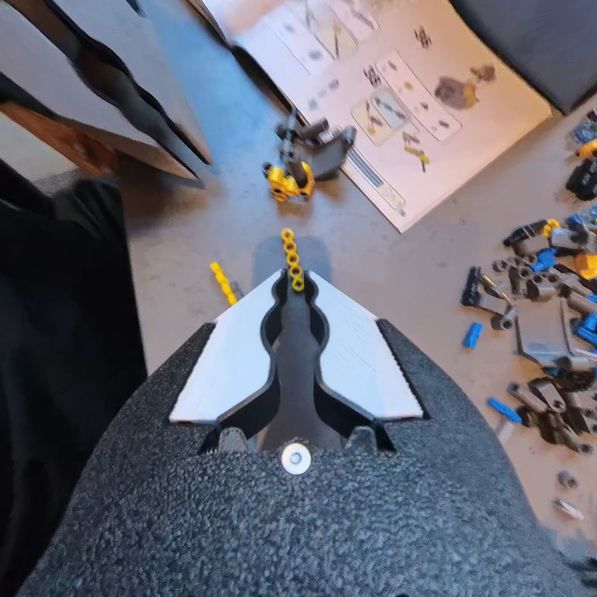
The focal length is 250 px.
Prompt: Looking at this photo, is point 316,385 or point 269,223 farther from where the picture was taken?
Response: Point 269,223

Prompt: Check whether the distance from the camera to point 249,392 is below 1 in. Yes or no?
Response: No

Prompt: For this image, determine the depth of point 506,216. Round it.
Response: Roughly 6 in

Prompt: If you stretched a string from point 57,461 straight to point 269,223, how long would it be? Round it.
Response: Roughly 8 in

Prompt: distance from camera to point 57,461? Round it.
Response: Roughly 7 in

